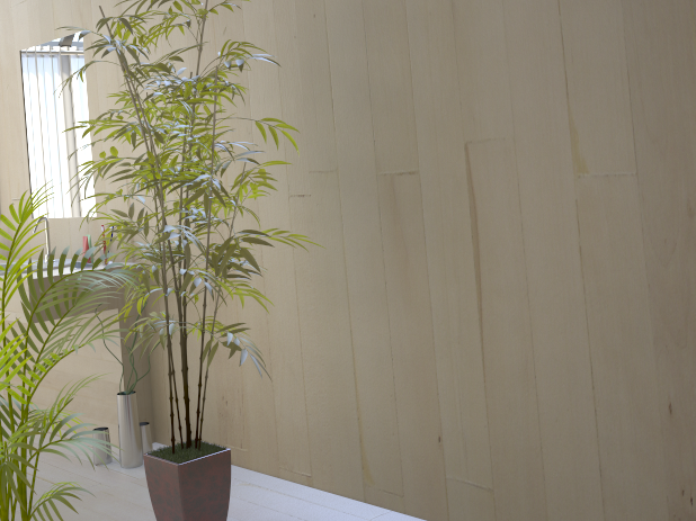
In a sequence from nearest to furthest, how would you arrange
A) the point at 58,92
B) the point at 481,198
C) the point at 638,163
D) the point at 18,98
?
the point at 638,163 → the point at 481,198 → the point at 58,92 → the point at 18,98

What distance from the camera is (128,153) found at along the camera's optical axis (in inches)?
169

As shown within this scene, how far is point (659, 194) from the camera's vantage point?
253 cm

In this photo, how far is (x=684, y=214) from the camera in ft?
8.17

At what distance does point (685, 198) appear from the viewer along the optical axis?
2.48 metres

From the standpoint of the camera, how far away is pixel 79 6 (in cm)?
446

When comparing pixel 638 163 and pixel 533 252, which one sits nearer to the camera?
pixel 638 163

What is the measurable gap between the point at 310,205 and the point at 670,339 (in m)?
1.35

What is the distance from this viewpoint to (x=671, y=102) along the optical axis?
2.47 m

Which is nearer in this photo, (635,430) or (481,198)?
(635,430)

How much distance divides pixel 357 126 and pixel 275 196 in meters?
0.50

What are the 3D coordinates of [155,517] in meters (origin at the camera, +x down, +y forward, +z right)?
(0.81, 3.24, -0.61)

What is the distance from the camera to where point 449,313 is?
3075mm

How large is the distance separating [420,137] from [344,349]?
81cm

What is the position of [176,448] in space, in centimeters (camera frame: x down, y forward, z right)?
(60, 326, -55)

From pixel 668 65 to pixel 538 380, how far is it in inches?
37.2

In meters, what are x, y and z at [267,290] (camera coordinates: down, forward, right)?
(0.11, 3.70, -0.30)

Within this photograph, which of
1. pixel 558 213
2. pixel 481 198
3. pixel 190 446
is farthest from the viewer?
pixel 190 446

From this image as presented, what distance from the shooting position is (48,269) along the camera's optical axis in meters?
2.82

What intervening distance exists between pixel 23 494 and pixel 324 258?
1245 millimetres

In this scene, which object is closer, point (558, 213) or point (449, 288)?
point (558, 213)

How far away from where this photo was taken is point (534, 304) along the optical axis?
9.34 feet

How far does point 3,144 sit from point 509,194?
328cm
